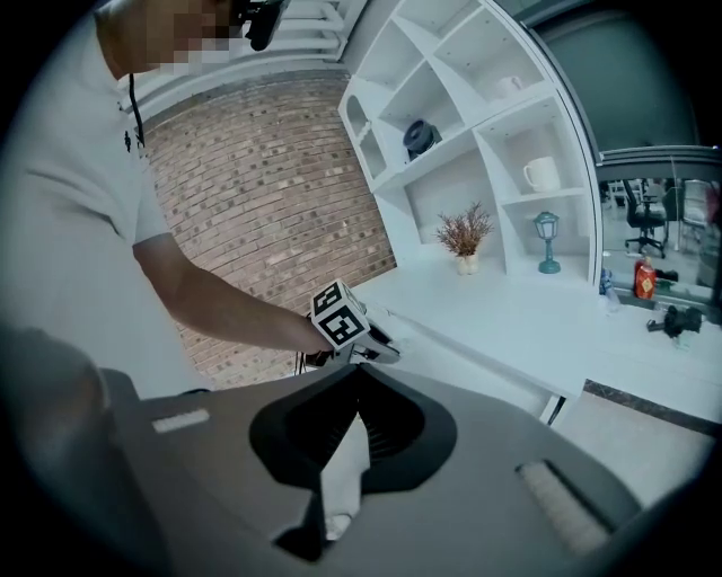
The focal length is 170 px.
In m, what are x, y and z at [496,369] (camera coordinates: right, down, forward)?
(0.325, 0.206, 0.317)

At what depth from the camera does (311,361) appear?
29.9cm

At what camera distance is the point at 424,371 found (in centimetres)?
44.7

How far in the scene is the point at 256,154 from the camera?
31.99 inches

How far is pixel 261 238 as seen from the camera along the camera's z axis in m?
0.910

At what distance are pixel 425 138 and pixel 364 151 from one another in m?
0.444

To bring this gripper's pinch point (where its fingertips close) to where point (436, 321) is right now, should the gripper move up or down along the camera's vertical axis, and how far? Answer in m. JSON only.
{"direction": "down", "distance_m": 0.056}

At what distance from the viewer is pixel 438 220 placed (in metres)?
0.965

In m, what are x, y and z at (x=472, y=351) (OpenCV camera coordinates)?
(0.235, 0.144, 0.309)

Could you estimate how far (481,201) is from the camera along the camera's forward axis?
0.670 m

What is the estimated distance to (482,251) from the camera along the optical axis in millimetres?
777

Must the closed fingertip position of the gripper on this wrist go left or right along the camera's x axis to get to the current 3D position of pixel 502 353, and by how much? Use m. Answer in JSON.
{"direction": "right", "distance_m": 0.280}

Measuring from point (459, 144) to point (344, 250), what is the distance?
0.858 metres

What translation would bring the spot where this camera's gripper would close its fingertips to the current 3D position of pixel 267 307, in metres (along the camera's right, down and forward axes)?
(-0.143, -0.015, 0.147)

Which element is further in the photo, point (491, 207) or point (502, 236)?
point (491, 207)

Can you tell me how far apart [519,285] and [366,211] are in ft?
3.285

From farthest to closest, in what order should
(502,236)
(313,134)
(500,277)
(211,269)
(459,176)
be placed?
(313,134) > (211,269) > (459,176) > (500,277) > (502,236)

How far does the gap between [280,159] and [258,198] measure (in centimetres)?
29.6

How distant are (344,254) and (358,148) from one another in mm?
691

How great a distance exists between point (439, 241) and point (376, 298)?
0.607m

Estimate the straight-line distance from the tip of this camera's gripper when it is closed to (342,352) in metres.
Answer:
0.165

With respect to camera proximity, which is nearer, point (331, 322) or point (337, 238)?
point (331, 322)

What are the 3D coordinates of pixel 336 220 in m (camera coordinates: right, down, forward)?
(-0.160, -0.415, 1.071)

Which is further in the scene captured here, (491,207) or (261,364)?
(261,364)

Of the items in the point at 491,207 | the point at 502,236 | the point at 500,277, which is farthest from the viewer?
the point at 491,207

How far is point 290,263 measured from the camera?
997 millimetres

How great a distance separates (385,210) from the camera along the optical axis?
1039mm
